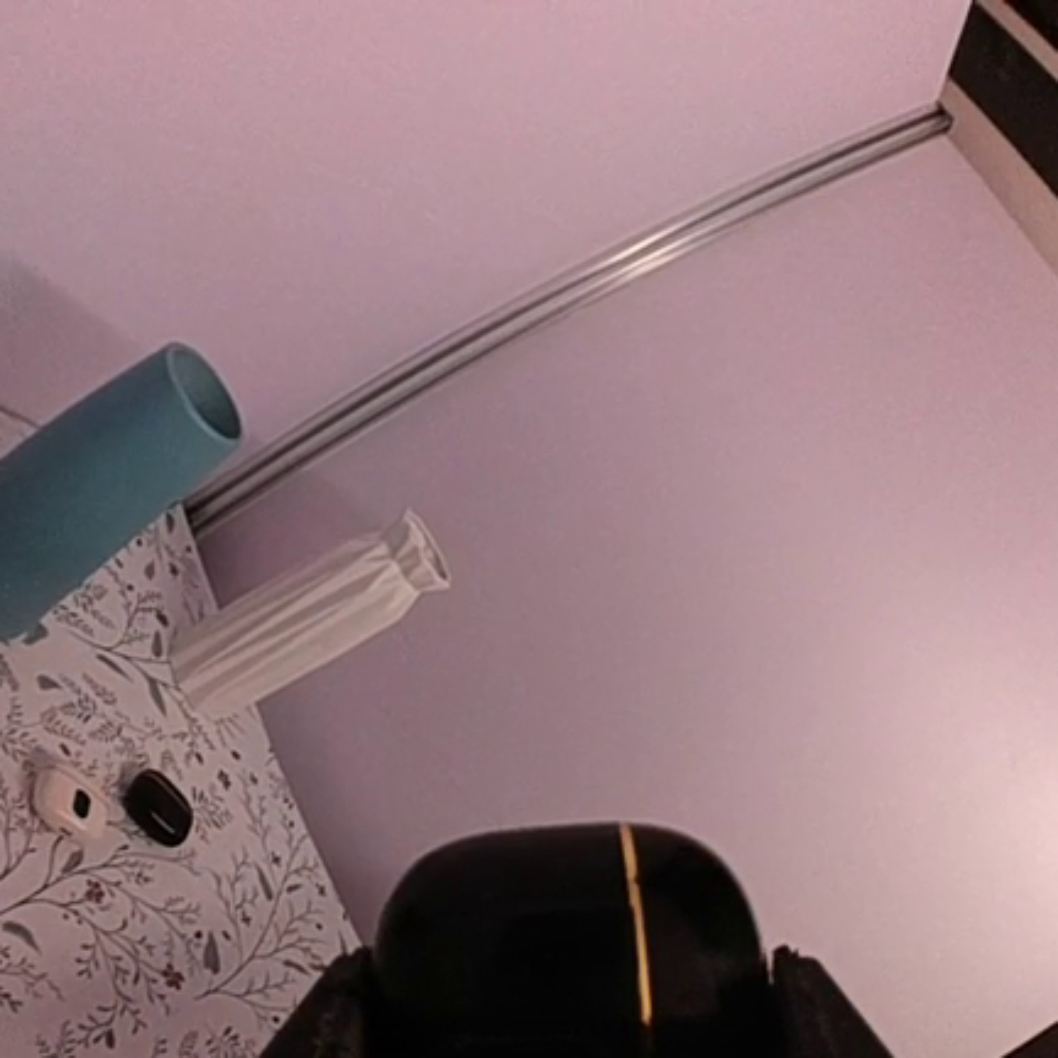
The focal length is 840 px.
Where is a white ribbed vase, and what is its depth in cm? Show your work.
Location: (292, 625)
Edges: (284, 573), (332, 659)
Apparent size = √((332 − 284)² + (659 − 573)²) = 98 px
Real size ≈ 7.8 cm
Distance = focal length × real size ÷ apparent size = 840 × 7.8 ÷ 98 = 66.9 cm
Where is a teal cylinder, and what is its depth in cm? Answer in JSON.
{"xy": [47, 515], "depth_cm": 39.7}
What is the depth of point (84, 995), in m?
0.369
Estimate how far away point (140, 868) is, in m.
0.477
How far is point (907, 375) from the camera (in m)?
0.757
